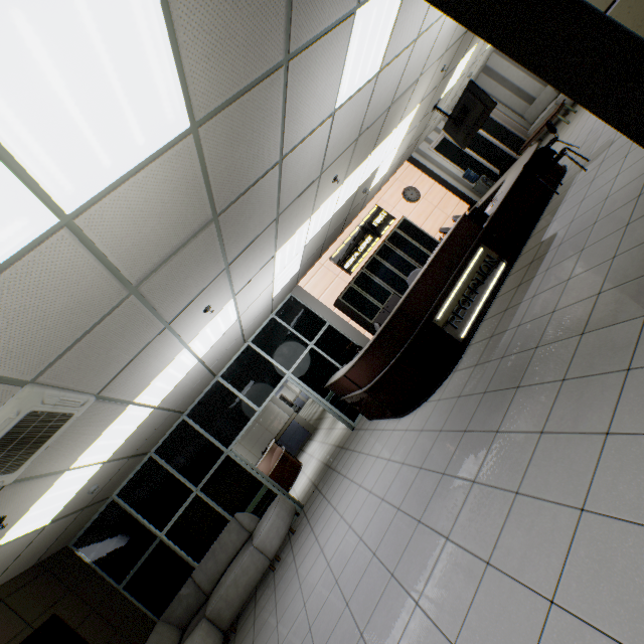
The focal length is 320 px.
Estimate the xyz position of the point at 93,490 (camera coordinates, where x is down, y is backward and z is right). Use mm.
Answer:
(2662, -5086, -3616)

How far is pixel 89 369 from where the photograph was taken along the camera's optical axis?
116 inches

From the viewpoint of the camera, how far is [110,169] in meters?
1.85

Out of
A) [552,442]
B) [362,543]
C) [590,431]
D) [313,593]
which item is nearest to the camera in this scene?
[590,431]

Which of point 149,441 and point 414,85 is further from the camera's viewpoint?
point 149,441

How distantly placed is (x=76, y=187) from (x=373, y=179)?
292 inches

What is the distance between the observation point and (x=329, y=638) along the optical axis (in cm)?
304

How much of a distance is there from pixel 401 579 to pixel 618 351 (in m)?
2.47

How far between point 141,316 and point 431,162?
1063 centimetres

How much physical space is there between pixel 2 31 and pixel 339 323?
743 centimetres

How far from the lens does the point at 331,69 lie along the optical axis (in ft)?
10.3

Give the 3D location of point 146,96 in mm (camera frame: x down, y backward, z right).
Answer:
(-1226, -1747, -953)

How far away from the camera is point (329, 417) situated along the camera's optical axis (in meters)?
12.1

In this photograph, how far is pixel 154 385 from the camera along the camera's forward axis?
180 inches

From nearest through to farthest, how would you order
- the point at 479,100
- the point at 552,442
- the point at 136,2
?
1. the point at 136,2
2. the point at 552,442
3. the point at 479,100

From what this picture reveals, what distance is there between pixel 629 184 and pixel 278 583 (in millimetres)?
7425

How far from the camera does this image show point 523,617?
5.58ft

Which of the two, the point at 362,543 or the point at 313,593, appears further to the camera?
the point at 313,593

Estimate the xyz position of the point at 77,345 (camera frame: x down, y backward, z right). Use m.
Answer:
(0.19, -2.60, -1.97)

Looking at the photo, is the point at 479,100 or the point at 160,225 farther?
the point at 479,100

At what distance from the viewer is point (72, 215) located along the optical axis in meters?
1.85

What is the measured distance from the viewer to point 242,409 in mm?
7348

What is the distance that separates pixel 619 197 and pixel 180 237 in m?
4.94
